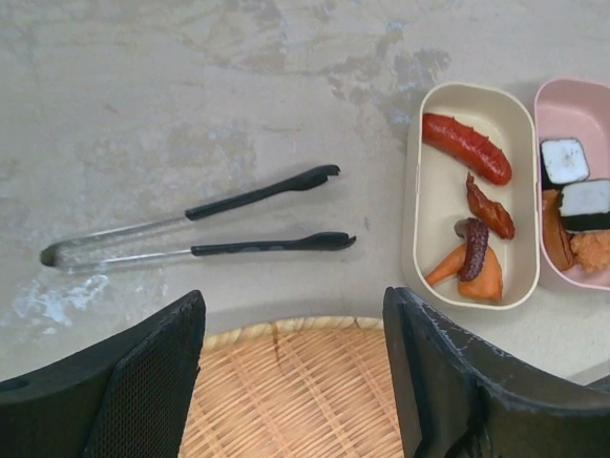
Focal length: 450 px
**Along the horizontal axis of the image, is the red sausage left or right of the pink lunch box located at column 609, row 121? Format: JSON**
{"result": "left"}

**Would the fingertips overshoot the level of the beige lunch box located at column 441, row 201 were the gripper moved 10 cm forward along its axis? Format: JSON**
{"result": false}

**Image question: is the beige lunch box located at column 441, row 201 up or down from the pink lunch box located at column 609, row 121? Format: JSON**
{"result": "down"}

**To get to the sushi rolls in this view, which way must the beige lunch box located at column 441, row 201 slide, left or right? Format: JSON**
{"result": "right"}

